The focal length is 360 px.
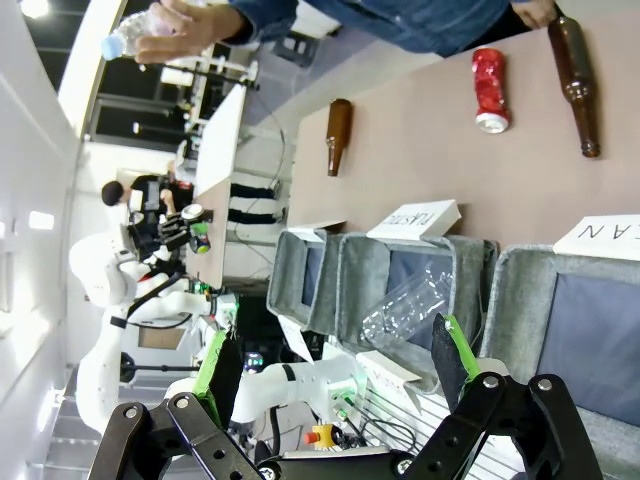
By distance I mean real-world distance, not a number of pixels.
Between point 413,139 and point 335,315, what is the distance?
39.2 centimetres

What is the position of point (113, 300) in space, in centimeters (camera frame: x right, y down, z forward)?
(-49.1, 12.7, 76.4)

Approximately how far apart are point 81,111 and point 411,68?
14.688ft

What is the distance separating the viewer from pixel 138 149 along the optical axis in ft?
15.395

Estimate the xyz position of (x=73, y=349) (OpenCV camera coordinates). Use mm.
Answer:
(-3557, 1477, 4266)

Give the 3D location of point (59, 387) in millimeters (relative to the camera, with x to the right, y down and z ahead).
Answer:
(-3337, 1798, 3569)

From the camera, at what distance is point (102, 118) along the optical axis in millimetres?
4385

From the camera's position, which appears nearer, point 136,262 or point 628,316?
point 628,316

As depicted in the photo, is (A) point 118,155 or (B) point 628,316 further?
(A) point 118,155

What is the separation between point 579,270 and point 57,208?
485.5 centimetres

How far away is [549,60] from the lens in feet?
1.329

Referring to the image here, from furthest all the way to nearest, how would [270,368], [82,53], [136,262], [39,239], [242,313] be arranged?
[82,53]
[39,239]
[242,313]
[270,368]
[136,262]

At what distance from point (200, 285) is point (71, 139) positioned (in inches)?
137.17

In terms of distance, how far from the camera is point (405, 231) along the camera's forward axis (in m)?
0.537

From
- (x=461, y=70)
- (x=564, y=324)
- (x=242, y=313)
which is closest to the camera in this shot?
(x=564, y=324)

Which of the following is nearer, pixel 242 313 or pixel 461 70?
pixel 461 70

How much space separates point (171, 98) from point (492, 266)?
5.490 metres

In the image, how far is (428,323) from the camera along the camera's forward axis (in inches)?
23.14

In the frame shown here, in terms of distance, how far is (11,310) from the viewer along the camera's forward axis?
7.621 feet

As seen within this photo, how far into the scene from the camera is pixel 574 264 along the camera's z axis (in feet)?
1.200

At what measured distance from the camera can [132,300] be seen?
828 mm

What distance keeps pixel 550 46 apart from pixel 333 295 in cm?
61.4

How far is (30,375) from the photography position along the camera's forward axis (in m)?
2.672
